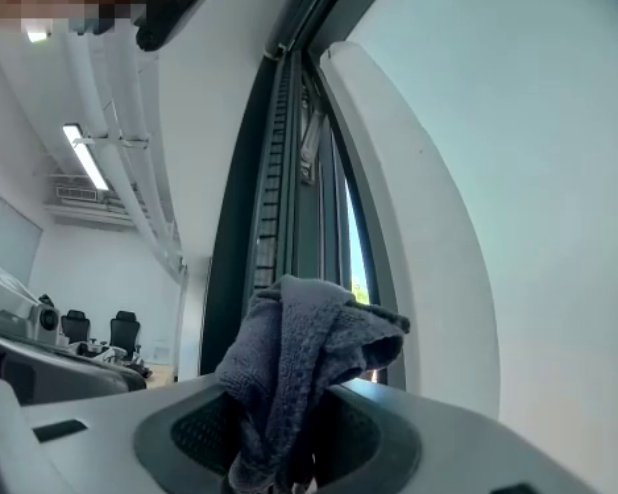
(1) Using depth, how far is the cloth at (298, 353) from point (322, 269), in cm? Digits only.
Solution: 13.9
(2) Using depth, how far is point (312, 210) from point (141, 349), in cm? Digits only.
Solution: 387.1
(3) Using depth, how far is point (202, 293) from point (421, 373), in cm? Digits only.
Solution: 268.6
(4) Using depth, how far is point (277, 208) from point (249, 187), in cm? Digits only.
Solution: 4.7
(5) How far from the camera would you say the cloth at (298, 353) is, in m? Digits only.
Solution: 0.068
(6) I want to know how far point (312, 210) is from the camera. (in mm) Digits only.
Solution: 207
